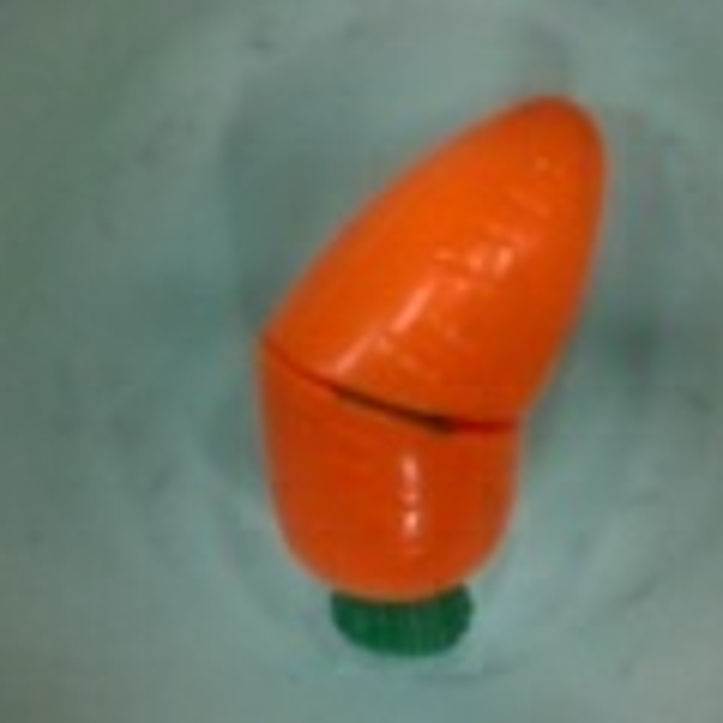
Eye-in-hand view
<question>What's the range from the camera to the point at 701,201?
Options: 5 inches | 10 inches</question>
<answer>5 inches</answer>
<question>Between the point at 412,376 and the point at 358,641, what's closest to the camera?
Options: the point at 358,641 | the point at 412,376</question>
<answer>the point at 412,376</answer>
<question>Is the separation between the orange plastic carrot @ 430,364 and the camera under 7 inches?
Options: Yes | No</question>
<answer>Yes</answer>
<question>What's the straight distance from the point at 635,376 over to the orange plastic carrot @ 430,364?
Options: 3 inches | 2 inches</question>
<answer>2 inches</answer>
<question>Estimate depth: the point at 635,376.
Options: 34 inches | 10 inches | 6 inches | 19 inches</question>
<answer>6 inches</answer>
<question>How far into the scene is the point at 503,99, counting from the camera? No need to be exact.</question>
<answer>5 inches.</answer>
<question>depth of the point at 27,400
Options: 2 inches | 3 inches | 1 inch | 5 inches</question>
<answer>5 inches</answer>
